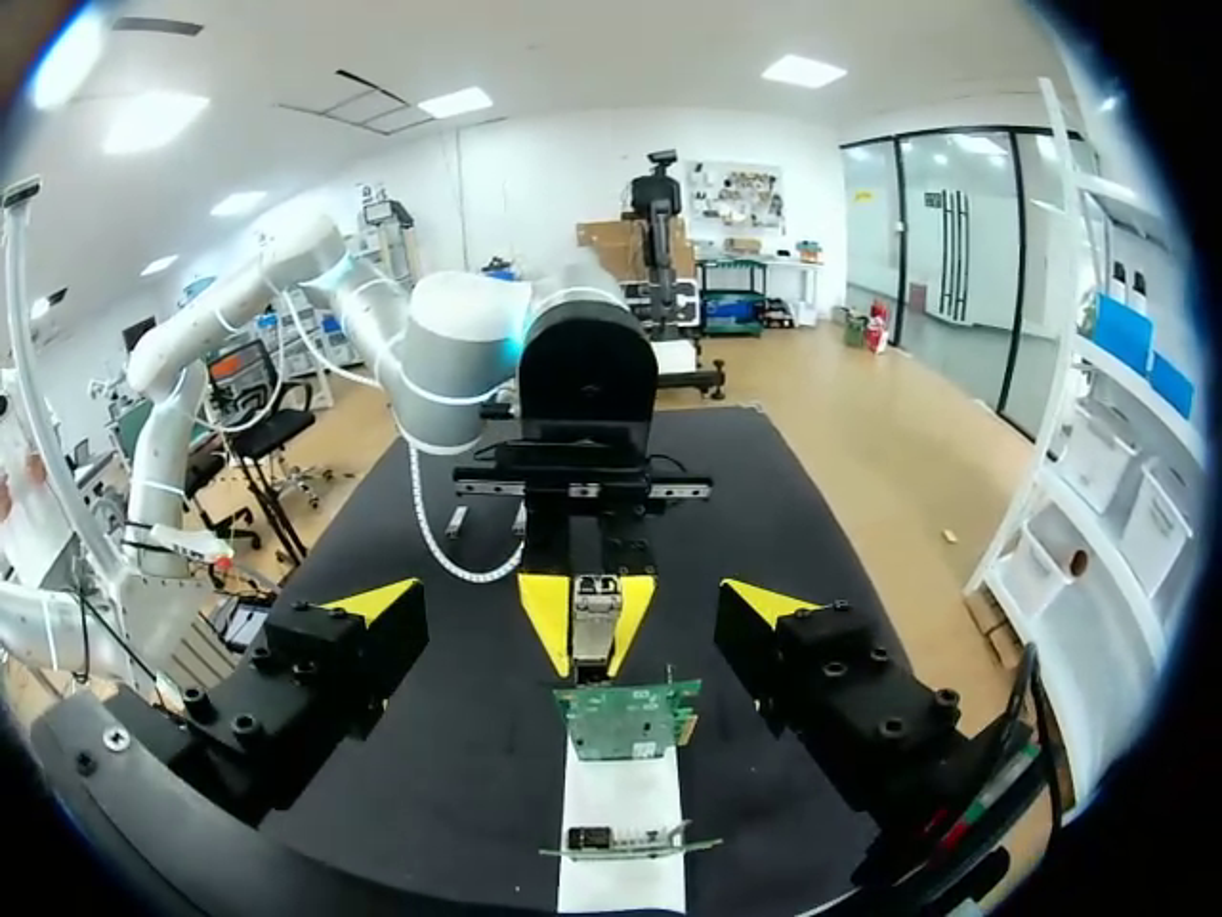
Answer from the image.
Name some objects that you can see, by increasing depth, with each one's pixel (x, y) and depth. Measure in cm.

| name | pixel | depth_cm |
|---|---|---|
| green circuit board | [604, 723] | 16.9 |
| red fire extinguisher | [877, 327] | 287.9 |
| cardboard box | [619, 247] | 313.1 |
| blue box | [716, 308] | 339.2 |
| cardboard box | [734, 245] | 339.2 |

